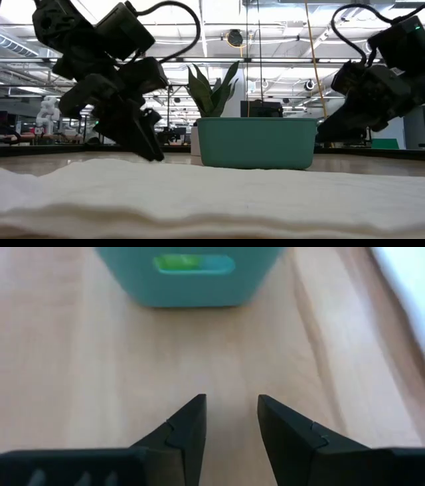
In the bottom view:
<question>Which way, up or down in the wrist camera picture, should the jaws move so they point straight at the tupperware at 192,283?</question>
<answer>up</answer>
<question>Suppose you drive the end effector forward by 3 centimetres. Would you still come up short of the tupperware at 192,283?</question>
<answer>nope</answer>
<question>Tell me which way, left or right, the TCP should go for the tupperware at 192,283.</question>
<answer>left</answer>
